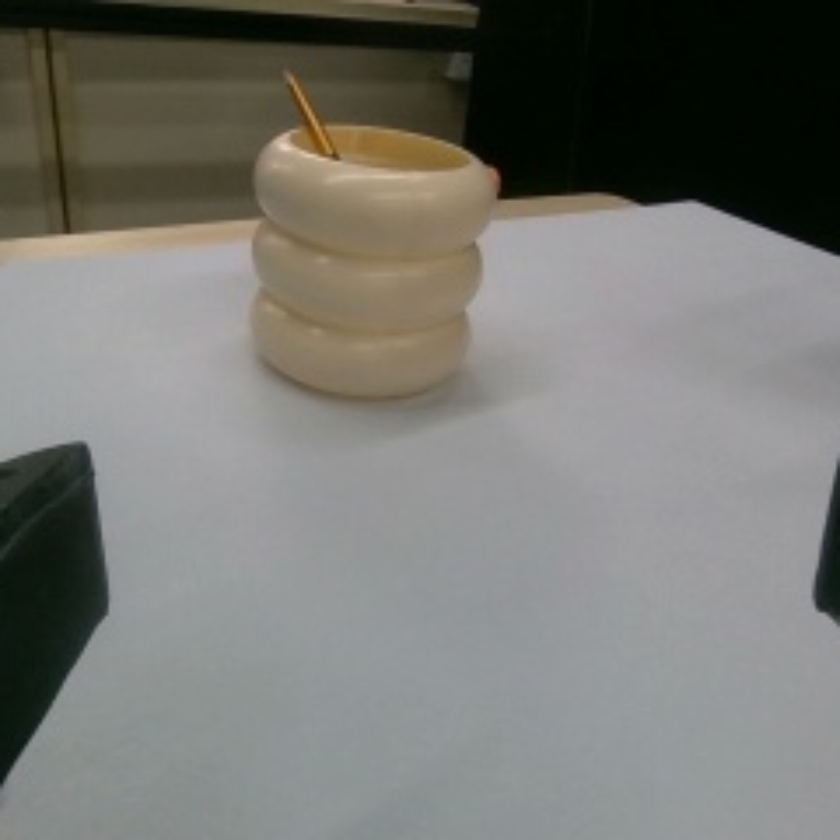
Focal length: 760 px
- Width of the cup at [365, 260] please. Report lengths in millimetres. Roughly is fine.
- ~96mm
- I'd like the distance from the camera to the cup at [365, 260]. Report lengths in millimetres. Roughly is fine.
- ~299mm
